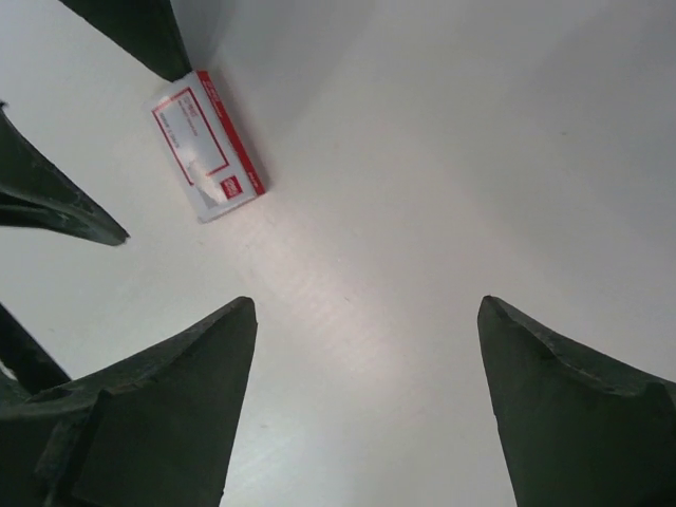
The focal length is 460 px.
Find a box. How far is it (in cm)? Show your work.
Position in the image: (210, 161)
Opposite edges: (171, 83), (233, 208)
Size in pixels = sqrt((233 - 171)^2 + (208 - 83)^2) = 140 px
True size: about 7.0 cm
Depth = focal length * true size / size in pixels = 460 * 7.0 / 140 = 23.0 cm
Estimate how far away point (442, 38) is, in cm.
20.2
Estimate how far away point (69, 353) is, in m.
0.311
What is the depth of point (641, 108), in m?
0.189
